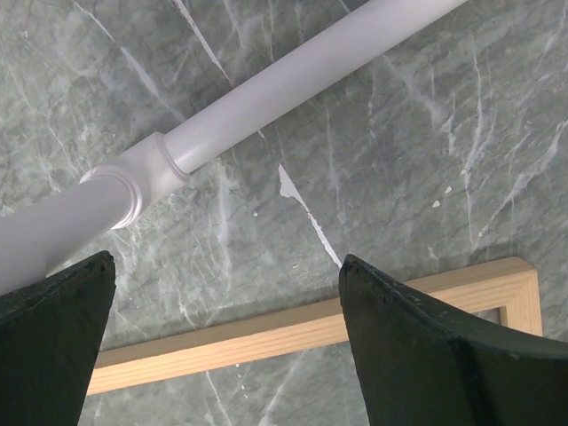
In the direction the fingers point, how far is the wood strip near 482,287 ahead of the jaws?
0.030m
left shift needed to align gripper with the wood strip near 482,287?
No
